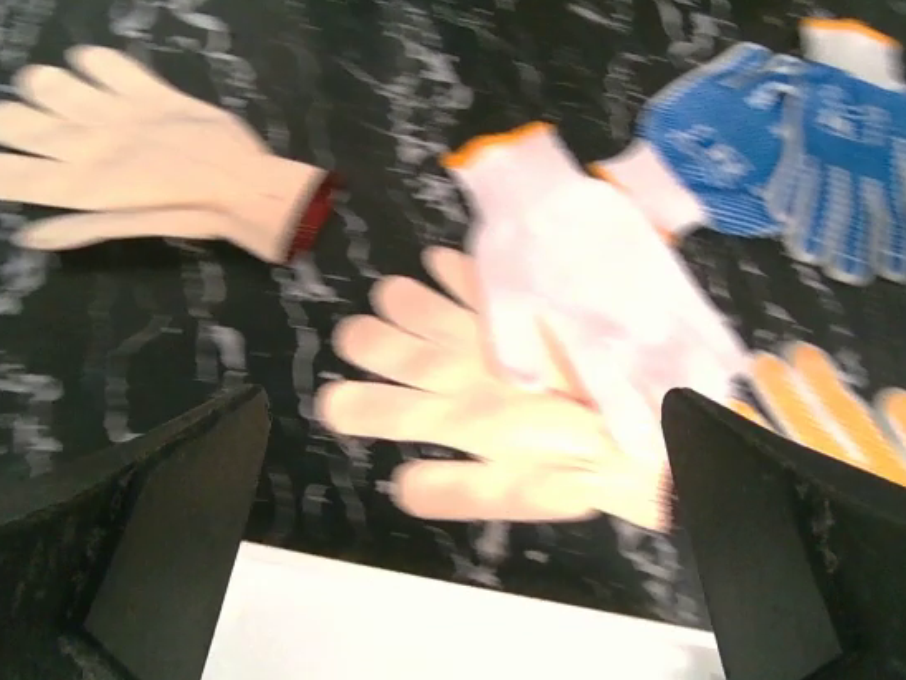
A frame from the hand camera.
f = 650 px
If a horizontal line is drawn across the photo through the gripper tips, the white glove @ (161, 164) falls above it.
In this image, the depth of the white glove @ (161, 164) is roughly 39.0 cm.
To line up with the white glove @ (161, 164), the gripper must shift left.
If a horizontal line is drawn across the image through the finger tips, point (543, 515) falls below it.
